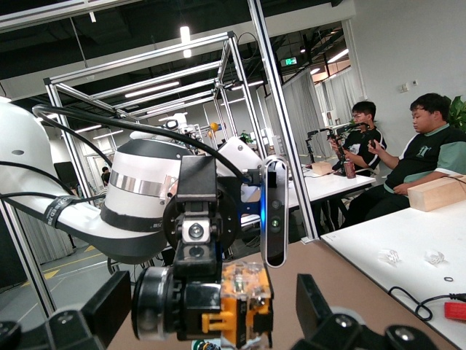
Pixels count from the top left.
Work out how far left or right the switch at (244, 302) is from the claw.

1.6 centimeters right

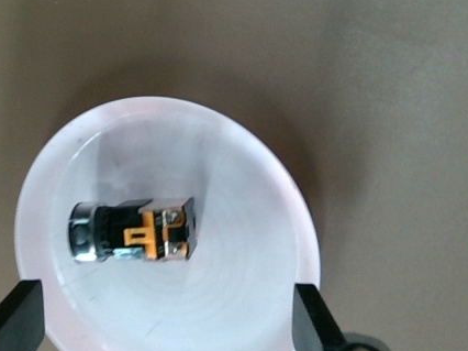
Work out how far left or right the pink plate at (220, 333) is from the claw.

2.4 centimeters right

